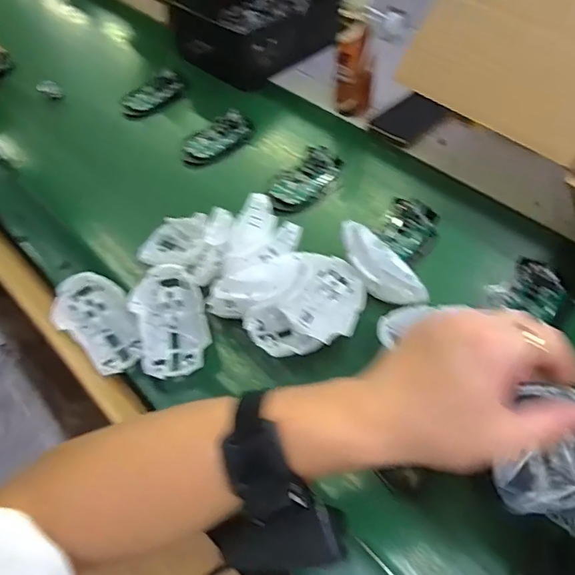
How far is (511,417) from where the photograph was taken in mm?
274

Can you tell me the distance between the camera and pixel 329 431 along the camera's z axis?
0.277 metres

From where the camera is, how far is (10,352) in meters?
0.739

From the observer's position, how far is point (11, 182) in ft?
2.174

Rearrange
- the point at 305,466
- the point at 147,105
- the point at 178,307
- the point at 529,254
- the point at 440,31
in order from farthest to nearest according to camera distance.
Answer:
the point at 147,105 > the point at 529,254 > the point at 178,307 > the point at 440,31 > the point at 305,466

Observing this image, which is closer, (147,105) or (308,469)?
(308,469)

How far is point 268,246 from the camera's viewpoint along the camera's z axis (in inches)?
19.71

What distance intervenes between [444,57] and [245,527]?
16.02 inches

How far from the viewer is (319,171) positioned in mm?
641

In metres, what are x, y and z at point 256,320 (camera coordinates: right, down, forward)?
(-0.029, 0.031, 0.468)

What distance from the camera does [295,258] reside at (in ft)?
1.600

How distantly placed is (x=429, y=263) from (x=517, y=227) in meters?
0.133

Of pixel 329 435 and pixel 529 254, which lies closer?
pixel 329 435

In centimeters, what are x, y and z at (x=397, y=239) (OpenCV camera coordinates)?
(12.4, -5.4, 55.7)

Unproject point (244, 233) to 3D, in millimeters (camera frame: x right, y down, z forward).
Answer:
(-43, -55, 497)

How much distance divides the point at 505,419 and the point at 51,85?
813mm

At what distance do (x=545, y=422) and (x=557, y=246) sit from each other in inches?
17.62

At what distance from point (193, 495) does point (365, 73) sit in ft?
1.917

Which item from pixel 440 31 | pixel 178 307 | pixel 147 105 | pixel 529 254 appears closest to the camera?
pixel 440 31

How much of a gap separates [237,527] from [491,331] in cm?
18.6

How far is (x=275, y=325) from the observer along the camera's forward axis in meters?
0.482

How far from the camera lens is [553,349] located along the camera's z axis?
286mm

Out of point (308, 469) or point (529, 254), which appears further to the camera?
point (529, 254)
